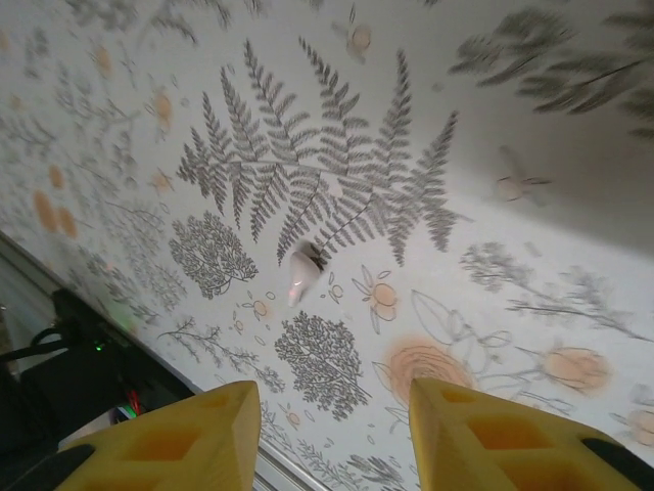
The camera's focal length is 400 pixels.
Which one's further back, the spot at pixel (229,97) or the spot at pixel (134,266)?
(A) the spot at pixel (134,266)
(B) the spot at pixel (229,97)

A

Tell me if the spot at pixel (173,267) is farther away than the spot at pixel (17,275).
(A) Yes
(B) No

B

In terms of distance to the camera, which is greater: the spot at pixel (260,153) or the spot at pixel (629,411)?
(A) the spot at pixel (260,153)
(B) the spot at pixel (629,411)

A

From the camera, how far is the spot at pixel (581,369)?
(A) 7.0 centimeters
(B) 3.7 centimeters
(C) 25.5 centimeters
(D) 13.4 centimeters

D

